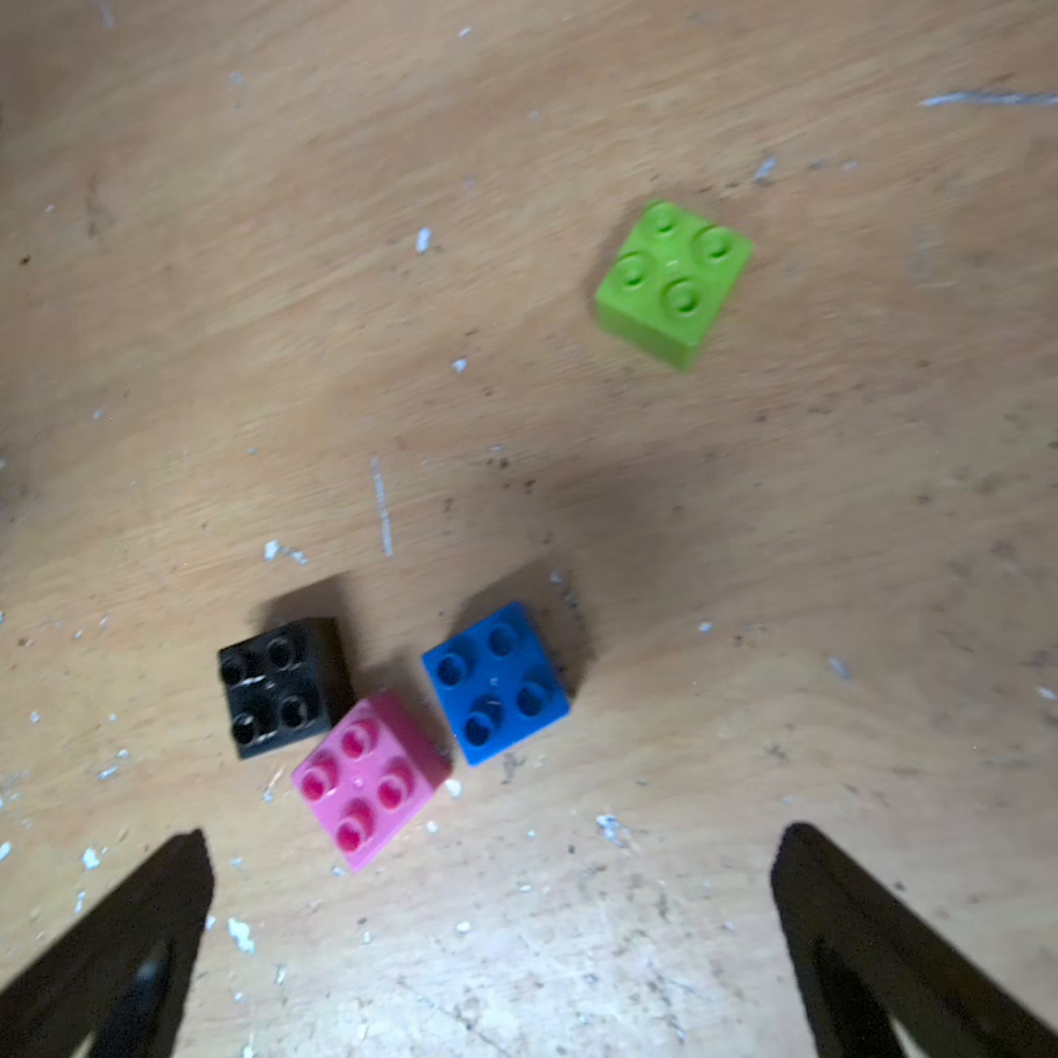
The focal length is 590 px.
If I'm facing the camera, should I look to my right or left of the dark blue brick at column 495, row 681 to find the green brick at column 674, row 285?
Left
Which direction of camera yaw, right or left, would take the pink brick at column 370, row 778 farther from the middle of the image?
Right
A point one quarter of the way from the black brick at column 282, row 686 toward the dark blue brick at column 495, row 681 lies on which side of the black brick at column 282, row 686, left or right?
Right
Drawing a vertical divider line midway between the pink brick at column 370, row 778 and the green brick at column 674, row 285, which side of it is the green brick at column 674, row 285 on, right or left?
Right
If this photo were printed and then turned round through a half circle, which side would the black brick at column 282, row 686 be on, right or left?
Right
